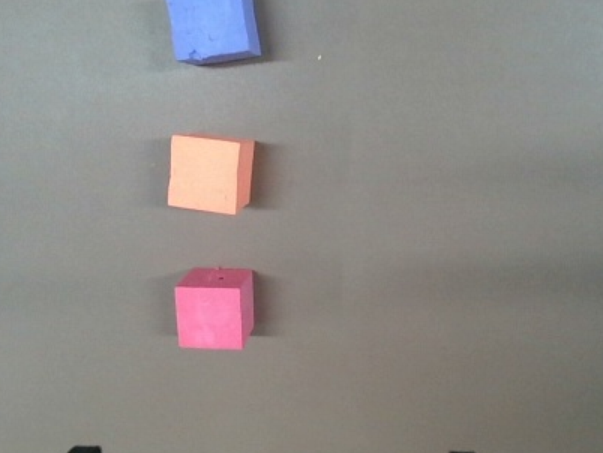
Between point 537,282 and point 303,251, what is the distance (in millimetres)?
224

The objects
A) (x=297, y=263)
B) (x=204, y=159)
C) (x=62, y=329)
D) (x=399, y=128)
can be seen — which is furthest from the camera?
(x=62, y=329)

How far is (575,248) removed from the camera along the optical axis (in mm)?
534

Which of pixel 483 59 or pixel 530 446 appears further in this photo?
pixel 530 446

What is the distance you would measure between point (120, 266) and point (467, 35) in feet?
1.28

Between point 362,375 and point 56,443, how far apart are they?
13.73 inches

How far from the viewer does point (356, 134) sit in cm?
53.4

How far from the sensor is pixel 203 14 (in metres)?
0.47

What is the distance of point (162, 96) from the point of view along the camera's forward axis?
1.786 ft

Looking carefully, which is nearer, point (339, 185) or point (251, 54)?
point (251, 54)

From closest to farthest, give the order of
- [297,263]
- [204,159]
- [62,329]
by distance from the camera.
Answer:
[204,159] < [297,263] < [62,329]

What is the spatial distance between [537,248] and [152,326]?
38.6 centimetres

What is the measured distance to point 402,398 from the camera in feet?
1.90

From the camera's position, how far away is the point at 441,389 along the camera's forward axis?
0.57 meters

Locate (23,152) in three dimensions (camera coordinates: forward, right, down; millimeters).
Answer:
(568, -268, -71)

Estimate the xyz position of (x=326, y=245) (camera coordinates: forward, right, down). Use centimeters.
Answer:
(55.7, 2.4, 1.8)

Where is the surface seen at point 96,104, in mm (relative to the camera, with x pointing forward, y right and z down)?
(552, -191, -113)

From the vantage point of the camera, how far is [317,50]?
0.52 metres

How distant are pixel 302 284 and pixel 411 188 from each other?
139 millimetres

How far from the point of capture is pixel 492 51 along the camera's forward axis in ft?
1.67

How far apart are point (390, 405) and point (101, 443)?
1.048 feet

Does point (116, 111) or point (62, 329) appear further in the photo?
point (62, 329)

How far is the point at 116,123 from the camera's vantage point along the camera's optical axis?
1.817 feet
